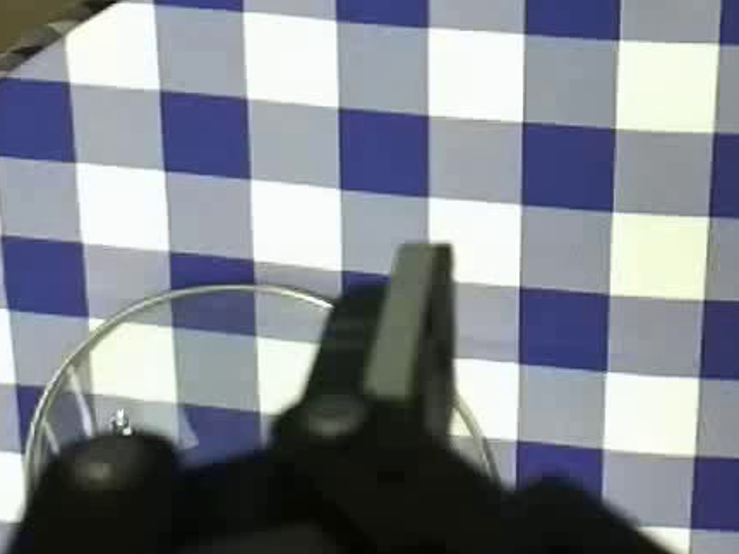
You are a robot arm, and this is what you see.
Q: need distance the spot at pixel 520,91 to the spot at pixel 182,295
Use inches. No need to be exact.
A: 8
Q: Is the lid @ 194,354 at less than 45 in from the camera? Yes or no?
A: Yes
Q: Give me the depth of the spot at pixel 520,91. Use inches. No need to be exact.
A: 22
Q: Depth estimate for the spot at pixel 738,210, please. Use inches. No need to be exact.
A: 22
